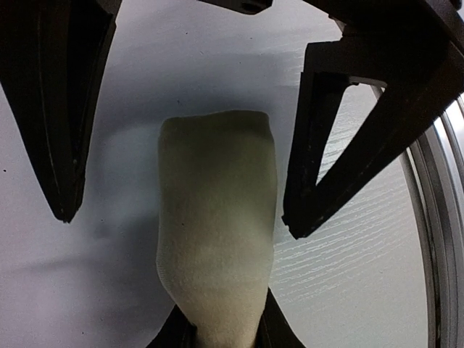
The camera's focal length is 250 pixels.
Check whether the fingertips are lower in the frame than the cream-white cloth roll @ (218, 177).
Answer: yes
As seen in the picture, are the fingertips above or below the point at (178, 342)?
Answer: above
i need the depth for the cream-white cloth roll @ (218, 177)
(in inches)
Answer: 2.9
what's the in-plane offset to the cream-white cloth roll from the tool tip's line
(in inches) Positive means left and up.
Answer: 0.1, 2.1
